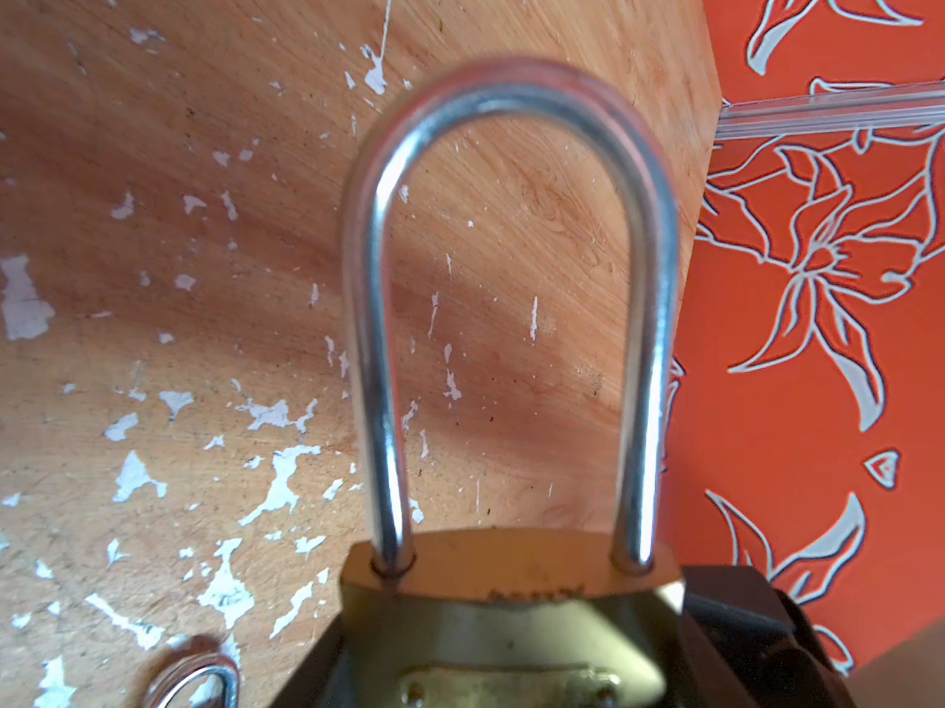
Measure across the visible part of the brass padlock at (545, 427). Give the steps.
True span ≈ 4.6 cm
Opposite edges: (357, 427), (662, 427)
Apparent span = 662 - 357 = 305 px
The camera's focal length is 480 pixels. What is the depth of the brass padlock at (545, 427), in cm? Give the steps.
Distance from the camera = focal length · true span / apparent span = 480 · 4.6 / 305 = 7.2 cm
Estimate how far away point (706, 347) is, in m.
0.712
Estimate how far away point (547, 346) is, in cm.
35.6
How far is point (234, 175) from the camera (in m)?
0.159
